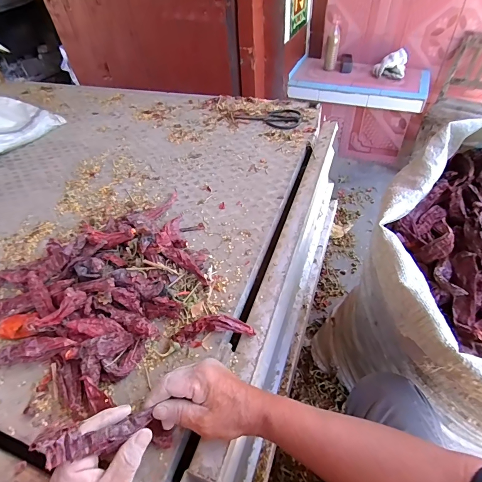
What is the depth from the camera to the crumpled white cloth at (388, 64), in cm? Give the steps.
Edge pixels: (372, 68), (405, 68)
Physical size across the line of sight ≈ 13.4 cm
Size in the image = 405 − 372 = 33 px
Focal length ≈ 320 px
Depth = focal length × physical size / size in the image = 320 × 13.4 / 33 = 129.9 cm
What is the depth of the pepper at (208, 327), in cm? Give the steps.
Edge pixels: (171, 339), (253, 328)
Physical size across the line of sight ≈ 11.5 cm
Size in the image = √((253 − 171)² + (339 − 328)²) = 83 px
Depth = focal length × physical size / size in the image = 320 × 11.5 / 83 = 44.3 cm
